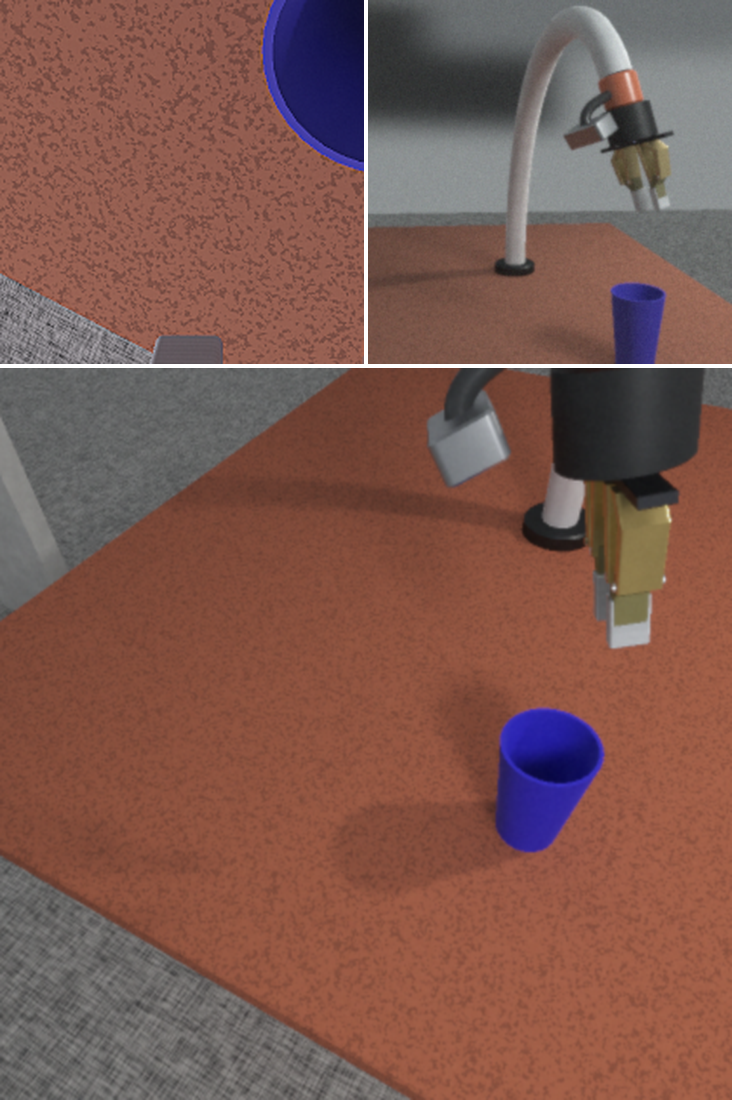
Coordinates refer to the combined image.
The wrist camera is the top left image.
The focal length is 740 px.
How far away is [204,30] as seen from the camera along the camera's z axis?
336 mm

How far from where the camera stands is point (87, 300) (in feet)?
1.460

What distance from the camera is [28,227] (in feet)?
1.415

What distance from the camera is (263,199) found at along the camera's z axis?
37.0cm

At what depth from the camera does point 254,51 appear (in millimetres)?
333

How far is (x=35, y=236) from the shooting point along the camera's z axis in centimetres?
43.3

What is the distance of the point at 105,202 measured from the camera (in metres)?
0.405

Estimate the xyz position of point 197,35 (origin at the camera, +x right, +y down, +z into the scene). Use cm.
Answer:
(0.7, -6.7, 33.9)

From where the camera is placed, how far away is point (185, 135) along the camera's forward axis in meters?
0.367

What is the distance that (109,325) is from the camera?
0.449 m
